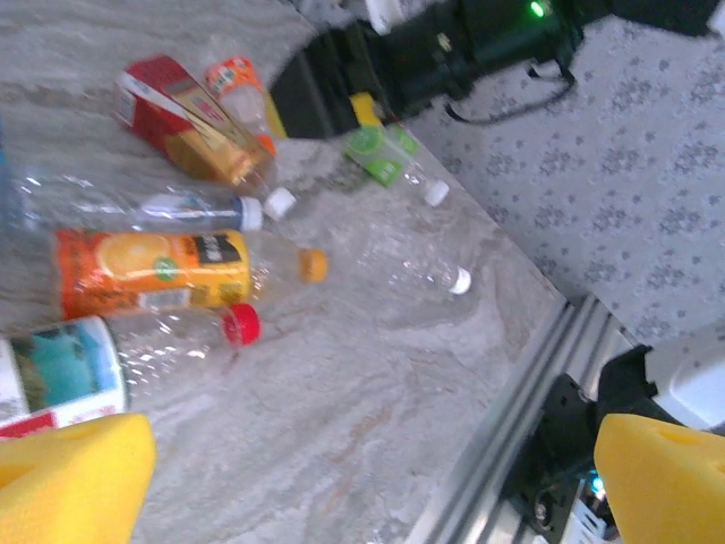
Which way does the orange juice bottle seen at (x=153, y=271) travel if it's shoved outward, away from the photo's middle, right or left?
[A] left [B] right
-> A
Suppose a hand presses on the camera-view right side of the orange juice bottle seen at (x=153, y=271) and shoves it sideways; will the orange juice bottle seen at (x=153, y=271) go toward the gripper or away from the gripper?
[A] toward the gripper [B] away from the gripper
-> B
